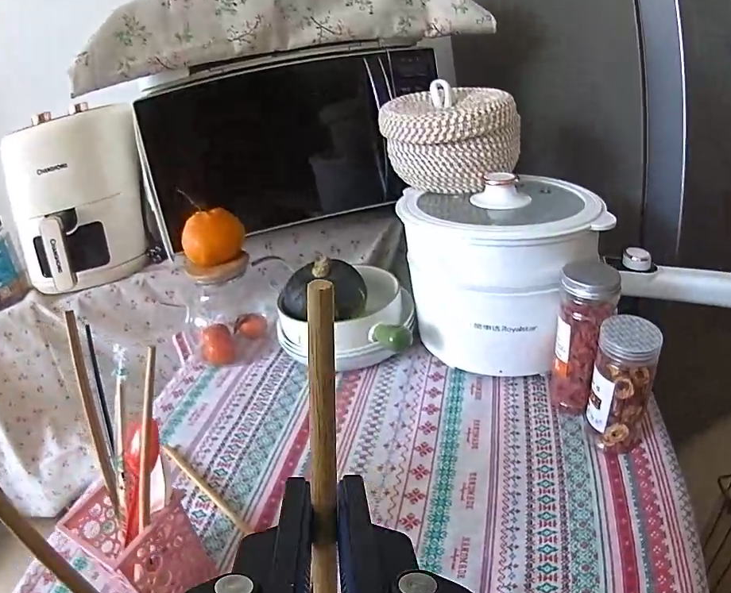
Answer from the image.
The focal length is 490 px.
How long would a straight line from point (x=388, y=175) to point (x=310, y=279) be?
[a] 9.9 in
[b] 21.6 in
[a]
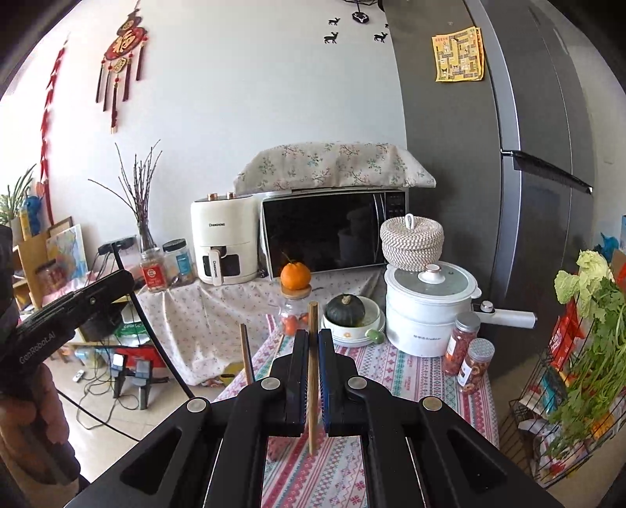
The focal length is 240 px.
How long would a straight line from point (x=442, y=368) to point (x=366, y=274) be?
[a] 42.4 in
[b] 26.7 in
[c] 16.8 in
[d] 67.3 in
[c]
